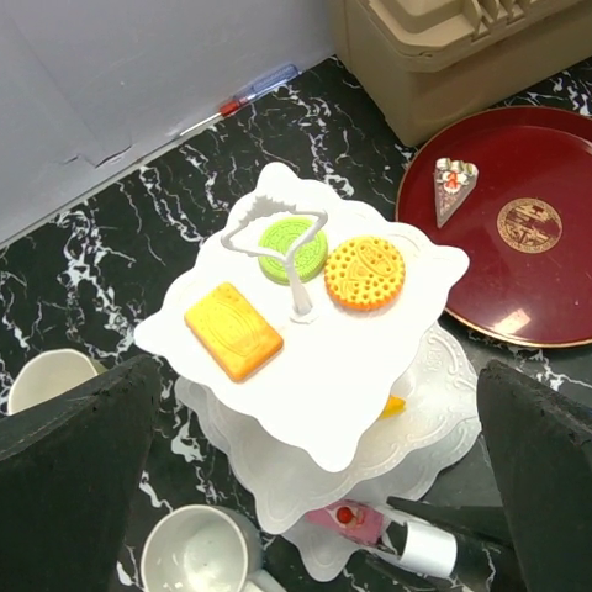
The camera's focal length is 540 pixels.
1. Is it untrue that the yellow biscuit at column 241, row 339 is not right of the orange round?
No
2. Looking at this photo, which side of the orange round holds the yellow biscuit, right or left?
Left
